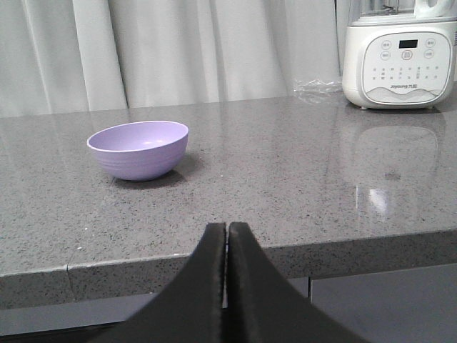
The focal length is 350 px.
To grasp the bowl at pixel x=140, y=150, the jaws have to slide left.
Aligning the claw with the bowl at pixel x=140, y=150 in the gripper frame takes 10.0 cm left and 6.9 cm down.
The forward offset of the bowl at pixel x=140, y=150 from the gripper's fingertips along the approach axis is 29.7 cm.
